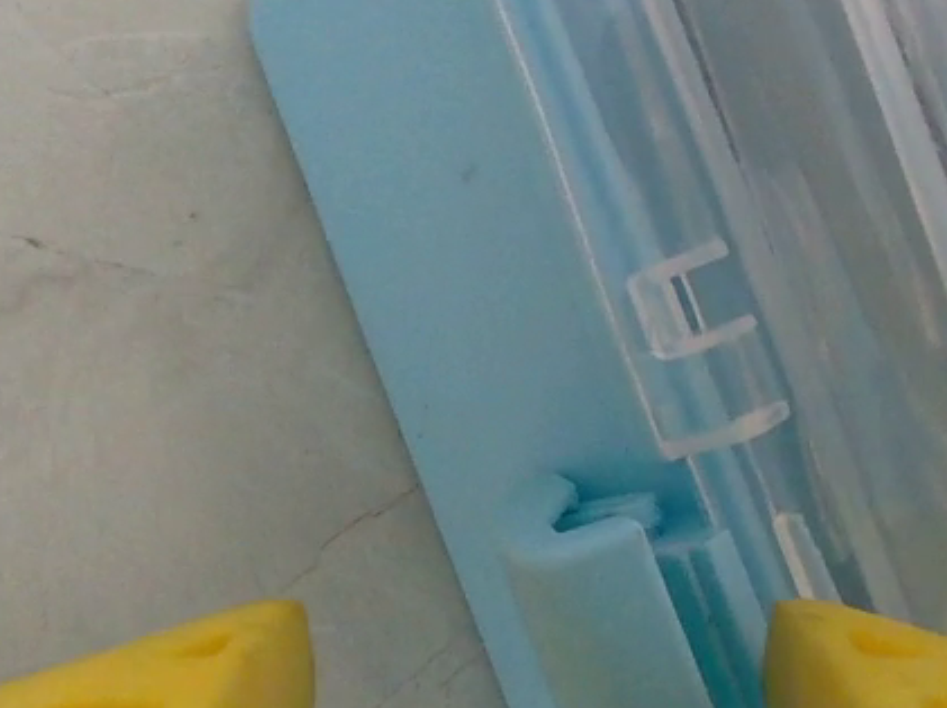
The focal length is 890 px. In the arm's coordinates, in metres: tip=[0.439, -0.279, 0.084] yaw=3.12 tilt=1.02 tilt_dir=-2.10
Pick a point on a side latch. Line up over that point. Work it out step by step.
Side latch: pixel (630, 675)
Going straight down, the gripper lands at: (536, 649)
Error right in the image ≈ 0.009 m
Error up in the image ≈ -0.003 m
Image right, in the arm's axes = (cos(yaw), sin(yaw)) = (cos(3.12), sin(3.12)) = (-1.000, 0.022)
Image up, in the arm's axes = (-sin(yaw), cos(yaw)) = (-0.022, -1.000)
Move = error right × image right + error up × image up = 0.009 × (-1.000, 0.022) + (-0.003) × (-0.022, -1.000) = (-0.009, 0.003) m
Goal = tip + move = (0.439, -0.279) + (-0.009, 0.003) = (0.430, -0.276) m
Distance to move = √((-0.009)² + 0.003²) = 0.009 m
Lined up to begin with (within 0.02 m)? 0.009 < 0.02, so yes
